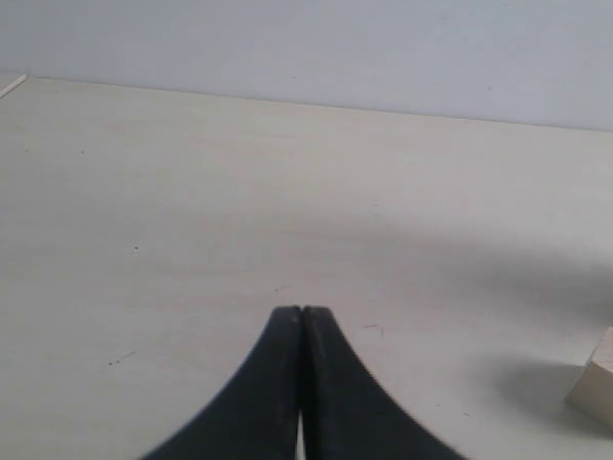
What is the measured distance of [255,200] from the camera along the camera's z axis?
0.49 m

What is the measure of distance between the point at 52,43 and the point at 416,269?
56.3 centimetres

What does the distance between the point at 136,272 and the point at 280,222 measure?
133 millimetres

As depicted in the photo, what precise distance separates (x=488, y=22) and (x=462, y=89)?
8.8 cm

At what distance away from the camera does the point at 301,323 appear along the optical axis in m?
0.11

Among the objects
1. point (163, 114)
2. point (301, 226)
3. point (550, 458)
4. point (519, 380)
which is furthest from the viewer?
point (163, 114)

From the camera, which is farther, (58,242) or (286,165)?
(286,165)

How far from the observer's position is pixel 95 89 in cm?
67.2

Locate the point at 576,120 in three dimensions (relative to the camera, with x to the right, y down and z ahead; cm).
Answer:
(36.3, -14.8, 68.3)

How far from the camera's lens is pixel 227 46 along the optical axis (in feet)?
2.13

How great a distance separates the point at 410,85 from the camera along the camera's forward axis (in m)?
0.67

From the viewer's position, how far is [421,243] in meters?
0.45

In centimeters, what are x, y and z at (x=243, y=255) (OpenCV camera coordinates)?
(-5.3, 2.1, 42.1)

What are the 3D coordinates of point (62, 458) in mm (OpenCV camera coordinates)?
(-132, 123, 279)

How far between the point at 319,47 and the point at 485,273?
37.0 cm

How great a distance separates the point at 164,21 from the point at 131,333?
1.456ft

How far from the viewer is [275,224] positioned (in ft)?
1.51

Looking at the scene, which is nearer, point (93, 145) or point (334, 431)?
point (334, 431)

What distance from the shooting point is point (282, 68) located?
0.66 metres

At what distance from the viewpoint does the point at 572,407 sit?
32.8cm

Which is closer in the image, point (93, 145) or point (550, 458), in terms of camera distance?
point (550, 458)

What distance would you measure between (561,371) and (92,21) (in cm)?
64.3

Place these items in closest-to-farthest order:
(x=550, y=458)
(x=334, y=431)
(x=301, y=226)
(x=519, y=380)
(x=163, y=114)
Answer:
1. (x=334, y=431)
2. (x=550, y=458)
3. (x=519, y=380)
4. (x=301, y=226)
5. (x=163, y=114)
